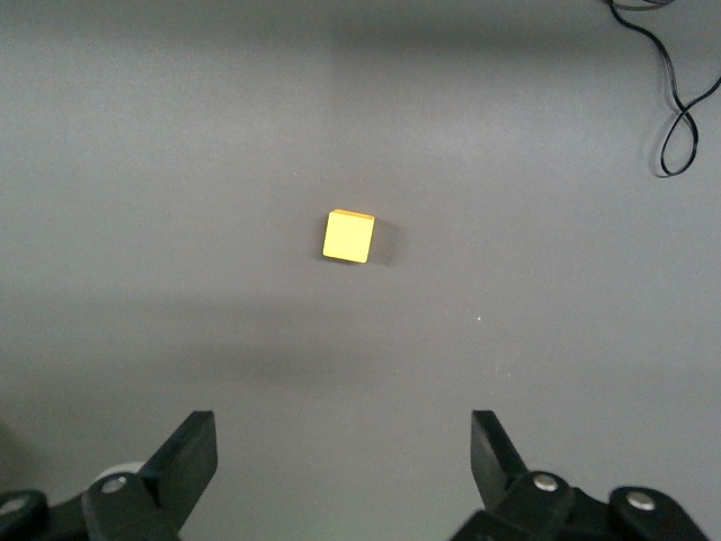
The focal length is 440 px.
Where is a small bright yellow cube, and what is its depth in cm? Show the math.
Location: (349, 231)
Edge pixels: (344, 260), (352, 212)
Size in pixels = √((352 - 344)² + (260 - 212)²) = 49 px
Actual size ≈ 5.4 cm
Depth = focal length × actual size / size in pixels = 440 × 5.4 / 49 = 48.5 cm
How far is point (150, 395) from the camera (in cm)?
58.9
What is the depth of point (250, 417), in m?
0.59
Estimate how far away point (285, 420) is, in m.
0.59
